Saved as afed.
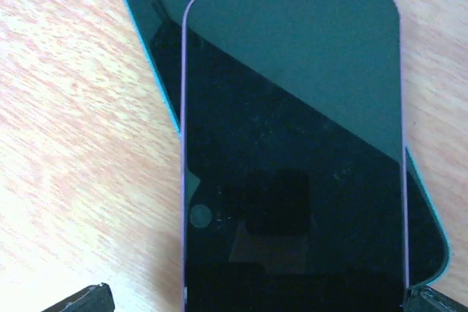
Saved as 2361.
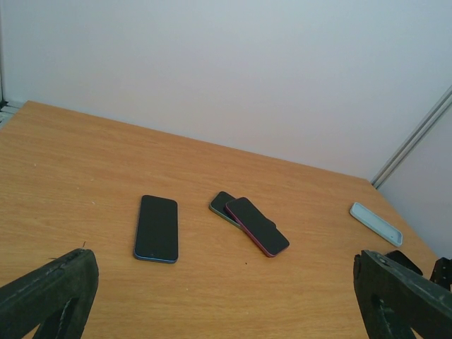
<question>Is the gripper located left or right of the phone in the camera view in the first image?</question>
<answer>left</answer>
